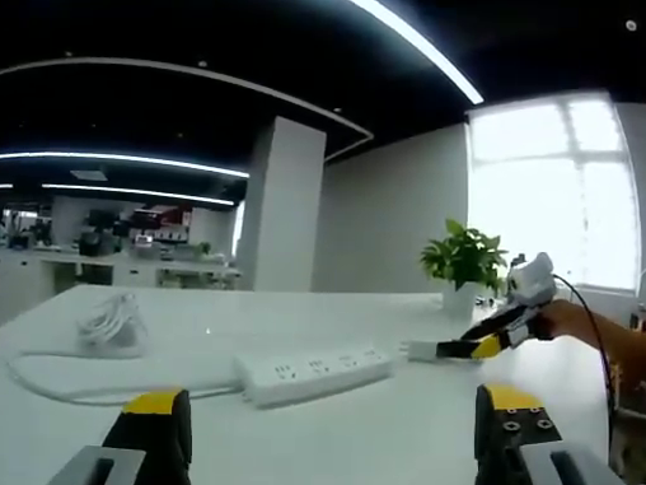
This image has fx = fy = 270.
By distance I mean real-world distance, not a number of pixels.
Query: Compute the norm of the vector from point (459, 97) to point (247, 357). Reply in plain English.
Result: Looks like 10.2 ft.
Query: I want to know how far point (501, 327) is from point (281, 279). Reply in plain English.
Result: Around 8.9 ft.
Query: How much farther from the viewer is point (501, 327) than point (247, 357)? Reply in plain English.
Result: Depth difference is 0.2 ft.
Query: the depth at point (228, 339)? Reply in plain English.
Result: Somewhere near 1.4 ft.
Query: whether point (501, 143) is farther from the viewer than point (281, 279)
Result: No
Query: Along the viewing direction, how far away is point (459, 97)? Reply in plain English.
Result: Looks like 7.7 ft.
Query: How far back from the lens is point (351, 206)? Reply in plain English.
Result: Close to 12.1 ft.
